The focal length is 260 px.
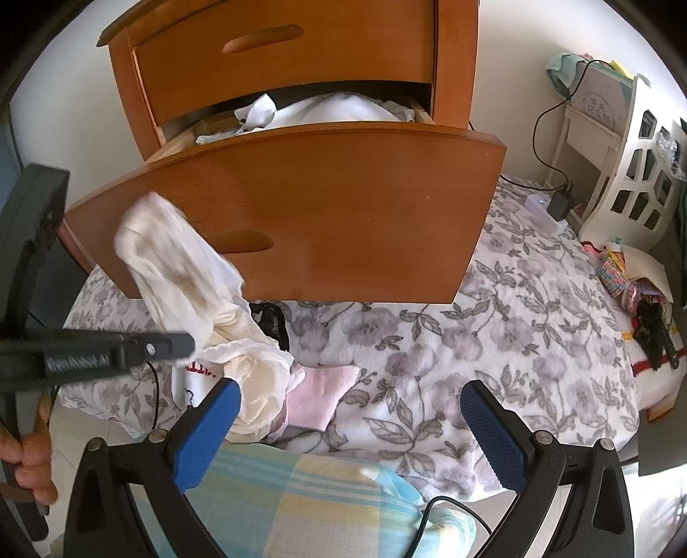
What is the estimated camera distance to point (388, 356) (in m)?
0.324

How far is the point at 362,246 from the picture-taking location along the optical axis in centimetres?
17.4

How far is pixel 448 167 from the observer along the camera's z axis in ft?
0.395

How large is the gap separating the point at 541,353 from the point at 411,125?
355 millimetres

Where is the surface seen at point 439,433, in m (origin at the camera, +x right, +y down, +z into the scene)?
(0.105, 0.150, 0.262)

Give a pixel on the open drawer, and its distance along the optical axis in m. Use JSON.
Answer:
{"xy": [326, 206], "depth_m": 0.150}

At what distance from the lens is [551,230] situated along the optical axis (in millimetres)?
448

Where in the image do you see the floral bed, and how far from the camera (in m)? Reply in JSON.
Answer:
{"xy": [493, 321], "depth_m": 0.340}

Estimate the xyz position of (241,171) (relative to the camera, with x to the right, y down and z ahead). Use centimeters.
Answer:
(-6.1, -7.5, 13.0)

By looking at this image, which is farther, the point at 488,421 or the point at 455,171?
the point at 455,171

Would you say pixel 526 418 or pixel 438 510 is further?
pixel 526 418

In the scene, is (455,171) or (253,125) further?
(253,125)

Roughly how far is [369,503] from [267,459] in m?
0.084

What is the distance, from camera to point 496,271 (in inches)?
15.41

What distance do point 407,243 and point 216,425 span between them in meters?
0.150

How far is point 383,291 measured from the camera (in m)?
0.213

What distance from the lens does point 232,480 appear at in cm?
14.1

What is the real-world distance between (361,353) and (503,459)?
26.5 cm

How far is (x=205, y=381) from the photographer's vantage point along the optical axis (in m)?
0.205
